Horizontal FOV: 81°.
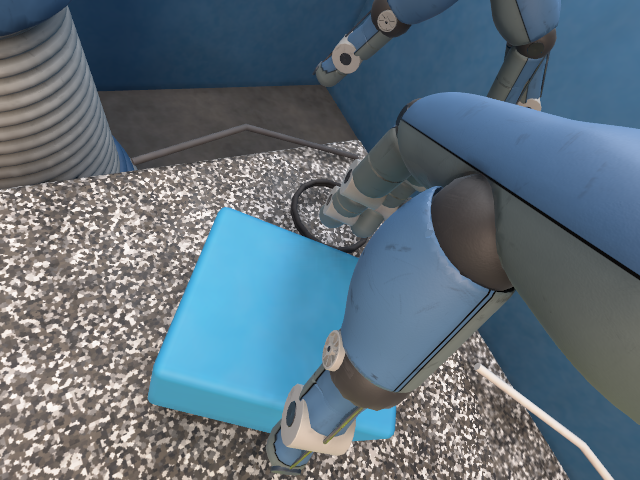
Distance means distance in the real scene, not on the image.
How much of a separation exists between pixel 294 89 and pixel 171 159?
2.652 ft

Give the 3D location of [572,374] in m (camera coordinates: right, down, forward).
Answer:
(0.915, 0.487, 1.345)

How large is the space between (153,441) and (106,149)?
30.85 inches

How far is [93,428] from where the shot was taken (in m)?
0.34

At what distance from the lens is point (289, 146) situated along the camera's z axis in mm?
1713

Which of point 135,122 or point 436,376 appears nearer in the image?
point 436,376

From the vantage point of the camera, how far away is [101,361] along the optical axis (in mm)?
370

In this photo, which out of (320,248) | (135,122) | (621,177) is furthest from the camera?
(135,122)

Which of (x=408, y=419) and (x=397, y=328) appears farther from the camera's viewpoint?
(x=408, y=419)

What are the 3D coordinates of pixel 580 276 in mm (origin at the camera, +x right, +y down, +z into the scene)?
(53, 7, 76)

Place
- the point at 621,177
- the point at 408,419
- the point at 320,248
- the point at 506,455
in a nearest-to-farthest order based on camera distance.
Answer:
the point at 621,177
the point at 320,248
the point at 408,419
the point at 506,455

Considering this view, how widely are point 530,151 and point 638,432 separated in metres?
1.63

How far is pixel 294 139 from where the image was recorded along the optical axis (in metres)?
0.60

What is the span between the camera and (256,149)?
5.330 feet

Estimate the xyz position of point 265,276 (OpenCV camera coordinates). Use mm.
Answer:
(-45, 30, 307)

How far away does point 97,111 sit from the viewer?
84.6cm

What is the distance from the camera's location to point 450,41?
1.40m

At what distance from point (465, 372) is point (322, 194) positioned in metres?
0.34

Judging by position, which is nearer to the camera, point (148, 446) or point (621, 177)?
point (621, 177)

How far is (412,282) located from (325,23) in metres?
1.84

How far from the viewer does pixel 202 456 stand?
366mm

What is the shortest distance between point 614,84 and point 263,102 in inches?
52.85

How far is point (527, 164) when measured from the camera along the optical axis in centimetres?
9.6
